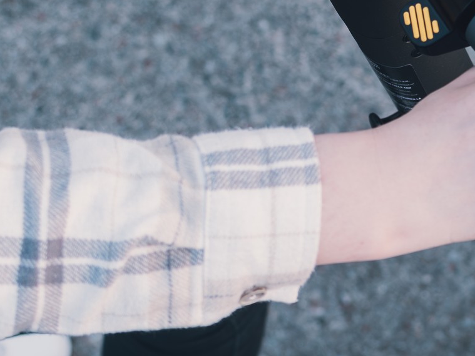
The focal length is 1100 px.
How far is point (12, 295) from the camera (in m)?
0.593
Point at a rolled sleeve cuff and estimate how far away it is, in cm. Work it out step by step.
Location: (258, 216)
Edge pixels: (248, 302), (268, 129)
Size in the image = sqrt((268 - 248)^2 + (302 - 129)^2) = 174 px
Actual size: about 9.7 cm
Depth = focal length * actual size / size in the image = 1100 * 9.7 / 174 = 61.3 cm
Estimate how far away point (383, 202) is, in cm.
61.9
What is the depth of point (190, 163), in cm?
60.9
